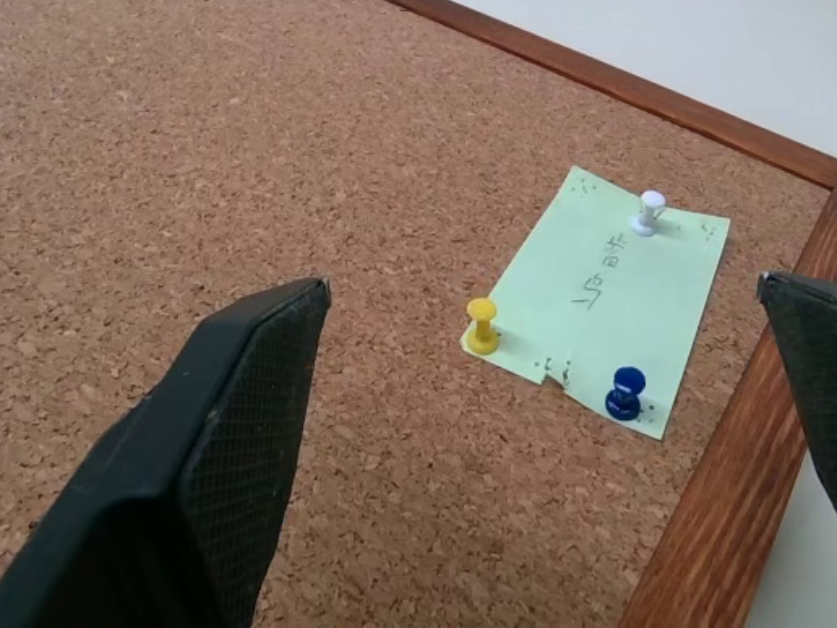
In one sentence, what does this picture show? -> It shows a gripper's dark fingers over a wood-framed cork board, where a pale green note is held by three push pins.
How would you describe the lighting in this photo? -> Soft, even and fairly bright
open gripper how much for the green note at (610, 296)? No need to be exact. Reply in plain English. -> My estimate is 50 mm.
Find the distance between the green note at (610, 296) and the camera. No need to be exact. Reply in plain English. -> The depth is 165 mm.
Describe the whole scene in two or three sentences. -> A pale green piece of paper with dark handwriting is pinned to a brown cork board by a white, a yellow and a blue push pin. The board has a reddish-brown wooden frame, with a plain pale surface beyond it. Two dark gripper fingers reach in from the left and right sides of the view.
